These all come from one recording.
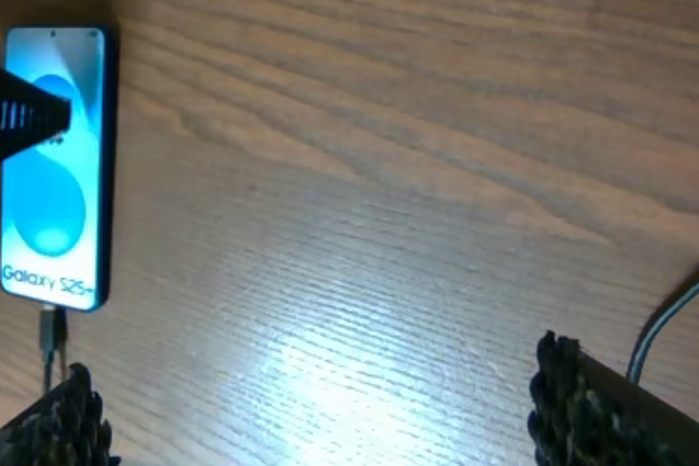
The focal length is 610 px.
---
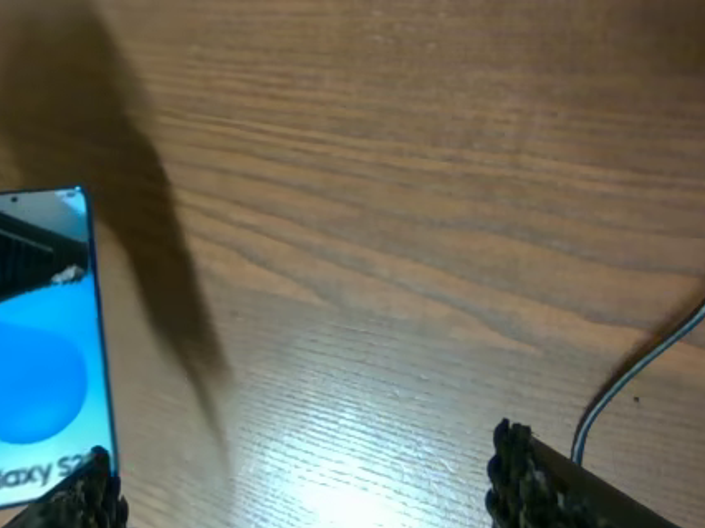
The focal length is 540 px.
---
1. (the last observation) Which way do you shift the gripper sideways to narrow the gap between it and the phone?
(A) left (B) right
A
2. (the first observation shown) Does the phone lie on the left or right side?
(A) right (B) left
B
